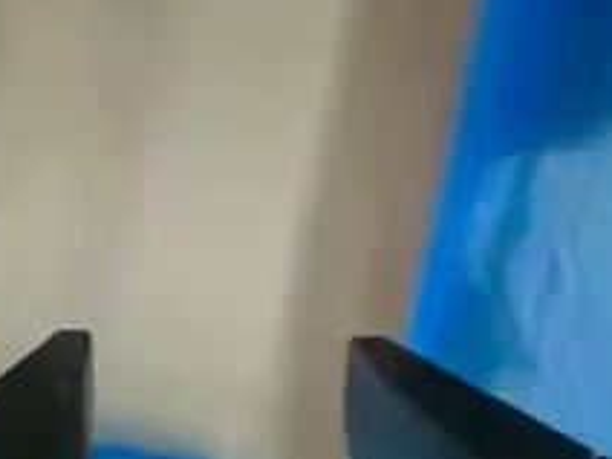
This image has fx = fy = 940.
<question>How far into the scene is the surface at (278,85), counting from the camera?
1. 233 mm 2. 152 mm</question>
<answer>2</answer>
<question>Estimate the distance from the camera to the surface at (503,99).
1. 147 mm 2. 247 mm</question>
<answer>1</answer>
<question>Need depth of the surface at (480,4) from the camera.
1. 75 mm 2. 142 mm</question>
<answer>2</answer>
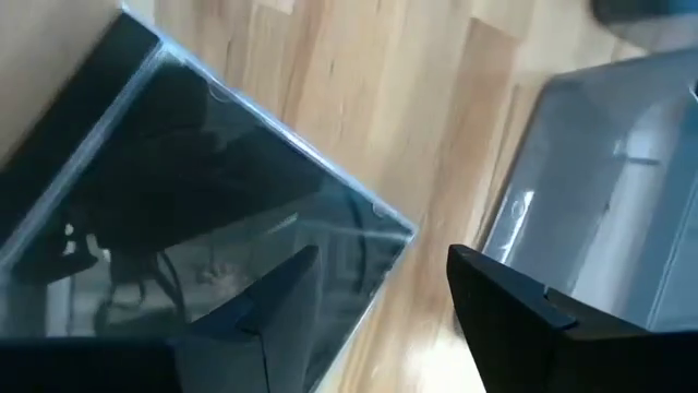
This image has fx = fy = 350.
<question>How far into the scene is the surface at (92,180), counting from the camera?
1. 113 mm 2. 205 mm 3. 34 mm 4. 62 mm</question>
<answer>1</answer>
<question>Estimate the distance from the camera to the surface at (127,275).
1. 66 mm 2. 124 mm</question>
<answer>2</answer>
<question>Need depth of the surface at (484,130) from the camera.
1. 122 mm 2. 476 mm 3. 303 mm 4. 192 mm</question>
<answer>4</answer>
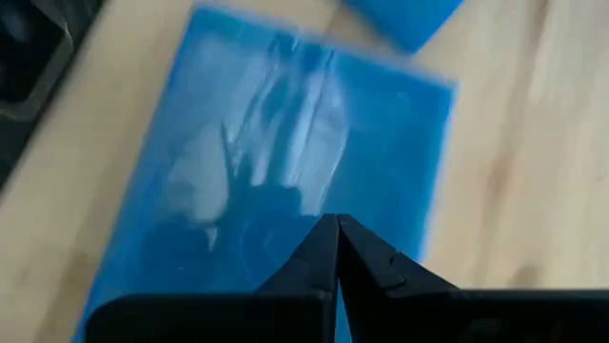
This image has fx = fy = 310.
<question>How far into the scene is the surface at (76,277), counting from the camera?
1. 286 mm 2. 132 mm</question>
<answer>2</answer>
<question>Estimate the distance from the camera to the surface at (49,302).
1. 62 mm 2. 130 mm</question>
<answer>2</answer>
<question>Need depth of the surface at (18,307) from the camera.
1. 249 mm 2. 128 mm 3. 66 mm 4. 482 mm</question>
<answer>2</answer>
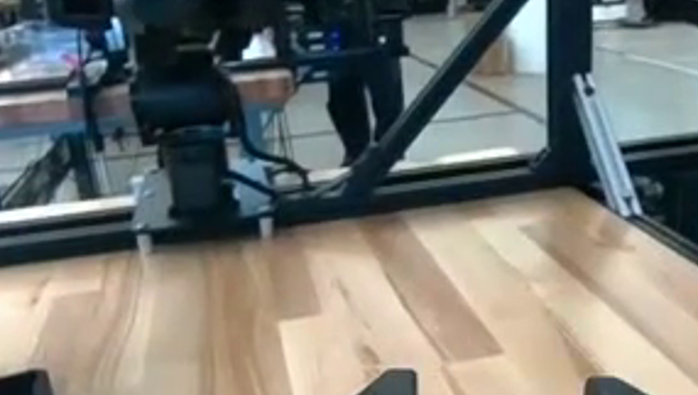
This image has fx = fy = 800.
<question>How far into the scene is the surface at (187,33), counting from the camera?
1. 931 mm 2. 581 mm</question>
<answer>2</answer>
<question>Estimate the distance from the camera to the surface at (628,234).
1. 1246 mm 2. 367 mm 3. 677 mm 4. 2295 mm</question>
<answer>3</answer>
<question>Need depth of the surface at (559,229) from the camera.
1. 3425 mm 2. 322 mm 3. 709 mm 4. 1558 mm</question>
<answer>3</answer>
